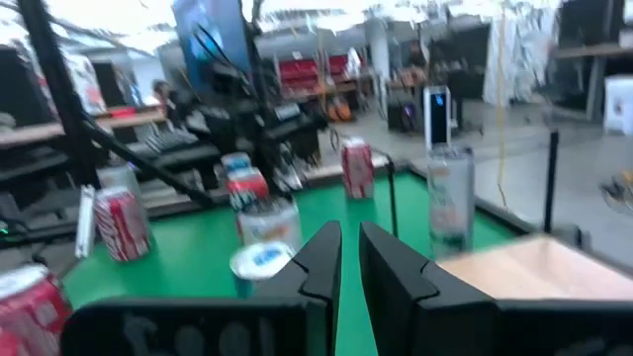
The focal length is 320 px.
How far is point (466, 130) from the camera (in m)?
4.966
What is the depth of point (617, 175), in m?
2.842
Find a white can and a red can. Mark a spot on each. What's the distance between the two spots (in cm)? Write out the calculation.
White can: at (269, 221), depth ≈ 28.2 cm
Red can: at (124, 230), depth ≈ 53.8 cm
Difference across the image ≈ 29.3 cm
Depth difference = 53.8 - 28.2 = 25.6 cm
Distance = √(difference across the image² + depth difference²) = √(29.3² + 25.6²) = 38.9 cm
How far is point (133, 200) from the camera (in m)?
0.550
